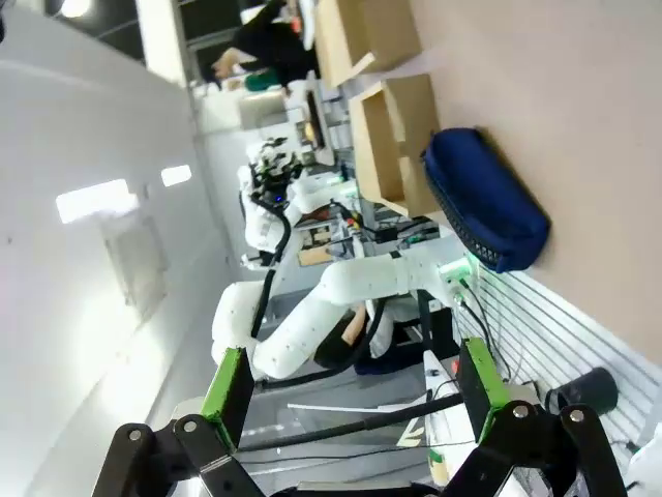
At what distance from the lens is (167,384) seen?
2.807 m

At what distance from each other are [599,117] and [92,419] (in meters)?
2.453

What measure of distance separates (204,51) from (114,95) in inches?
111.12

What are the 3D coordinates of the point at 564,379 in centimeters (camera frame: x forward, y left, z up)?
(58.3, -43.4, -23.1)

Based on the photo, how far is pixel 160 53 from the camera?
4.733 metres

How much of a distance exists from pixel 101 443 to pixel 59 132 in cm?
201.6

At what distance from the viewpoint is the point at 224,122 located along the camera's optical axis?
17.906ft

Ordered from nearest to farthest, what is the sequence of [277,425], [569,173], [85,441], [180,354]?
[569,173] < [85,441] < [180,354] < [277,425]

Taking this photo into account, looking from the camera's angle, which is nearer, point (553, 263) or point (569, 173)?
point (569, 173)

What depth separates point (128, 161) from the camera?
9.937ft

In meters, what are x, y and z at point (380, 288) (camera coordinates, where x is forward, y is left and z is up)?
(0.924, -0.120, -0.081)

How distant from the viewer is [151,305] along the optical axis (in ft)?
9.636

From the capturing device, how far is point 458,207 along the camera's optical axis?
422 mm

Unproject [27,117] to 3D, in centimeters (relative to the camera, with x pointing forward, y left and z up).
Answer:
(161.9, 182.6, 82.8)

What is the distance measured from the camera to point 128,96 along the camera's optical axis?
3.176m

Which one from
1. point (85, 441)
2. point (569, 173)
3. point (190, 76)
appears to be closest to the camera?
point (569, 173)

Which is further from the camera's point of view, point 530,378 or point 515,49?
point 530,378

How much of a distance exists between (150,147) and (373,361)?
10.118 ft

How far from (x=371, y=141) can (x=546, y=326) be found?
521mm

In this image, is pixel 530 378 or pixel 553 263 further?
pixel 530 378

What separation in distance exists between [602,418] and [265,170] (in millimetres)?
1020

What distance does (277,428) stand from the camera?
12.315ft

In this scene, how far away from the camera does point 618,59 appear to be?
203 mm
